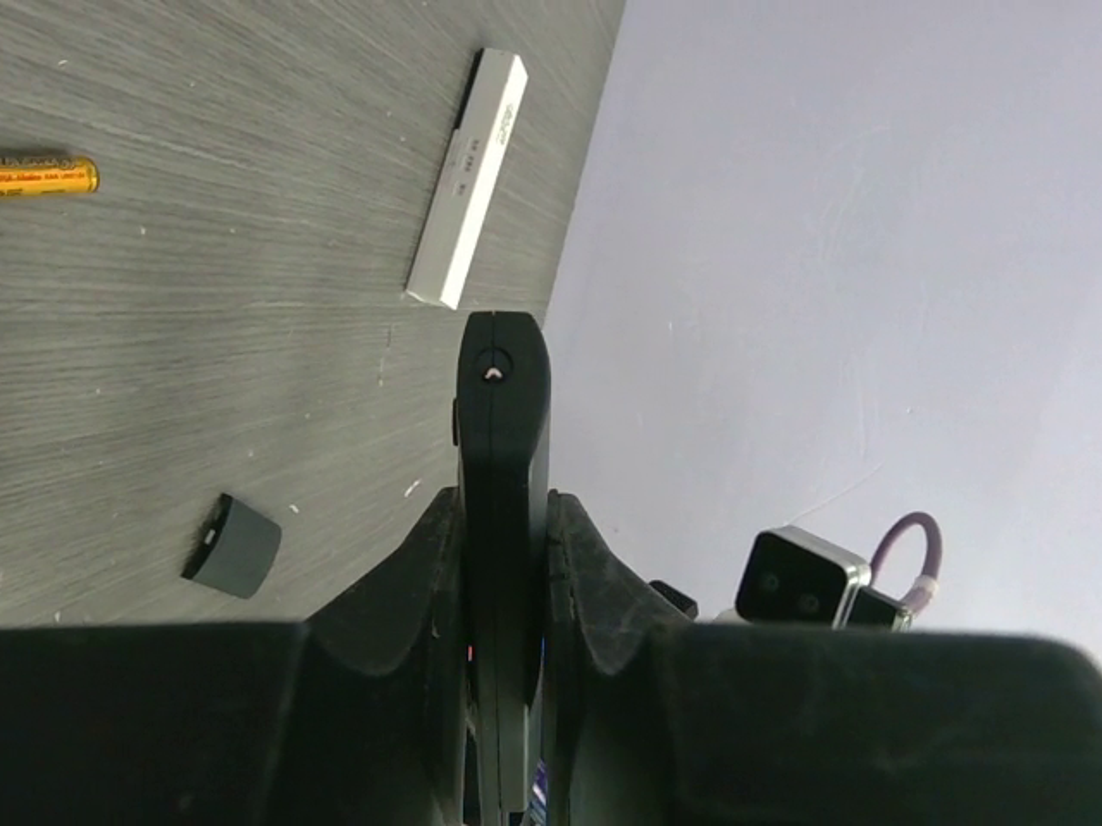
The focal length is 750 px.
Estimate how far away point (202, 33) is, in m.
0.235
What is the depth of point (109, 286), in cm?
22.9
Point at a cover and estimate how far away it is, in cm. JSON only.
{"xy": [235, 546], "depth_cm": 32.5}
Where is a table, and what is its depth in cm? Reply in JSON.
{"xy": [40, 377], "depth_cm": 21.4}
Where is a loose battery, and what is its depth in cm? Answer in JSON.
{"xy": [9, 176], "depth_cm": 18.0}
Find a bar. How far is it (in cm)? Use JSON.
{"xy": [469, 178], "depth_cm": 43.1}
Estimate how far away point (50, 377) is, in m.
0.218
